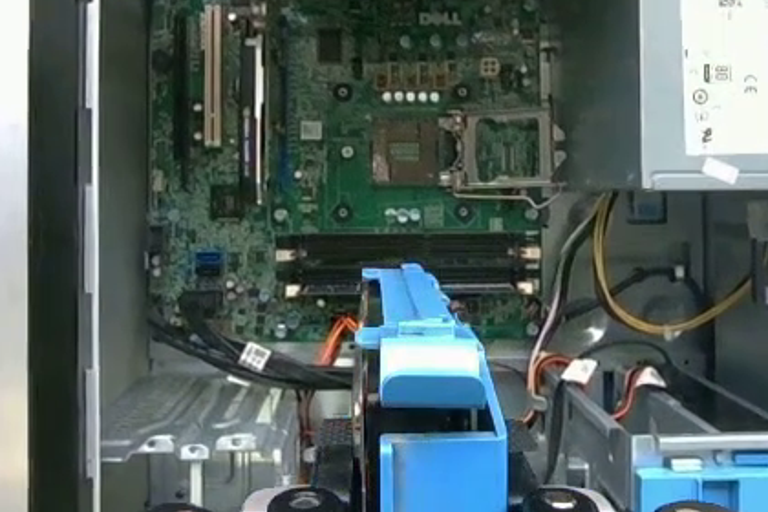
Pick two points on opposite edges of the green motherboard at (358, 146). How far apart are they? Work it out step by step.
Physical span ≈ 24.4 cm
Edge pixels: (151, 144), (551, 148)
Span in pixels = sqrt((551 - 151)^2 + (148 - 144)^2) = 400 px
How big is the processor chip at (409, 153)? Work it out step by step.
Physical span ≈ 4.1 cm
Edge pixels: (372, 153), (437, 153)
Span in pixels = 437 - 372 = 65 px
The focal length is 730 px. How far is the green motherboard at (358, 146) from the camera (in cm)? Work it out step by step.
Depth = focal length * physical span / span in pixels = 730 * 24.4 / 400 = 44.5 cm
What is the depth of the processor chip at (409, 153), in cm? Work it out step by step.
Depth = focal length * physical span / span in pixels = 730 * 4.1 / 65 = 46.0 cm
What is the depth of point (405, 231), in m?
0.45
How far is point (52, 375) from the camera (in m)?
0.29
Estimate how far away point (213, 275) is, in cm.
44.6
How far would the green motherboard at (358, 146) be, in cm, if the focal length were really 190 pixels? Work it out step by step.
Depth = focal length * physical span / span in pixels = 190 * 24.4 / 400 = 11.6 cm
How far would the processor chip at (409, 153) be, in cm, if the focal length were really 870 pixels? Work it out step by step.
Depth = focal length * physical span / span in pixels = 870 * 4.1 / 65 = 54.9 cm
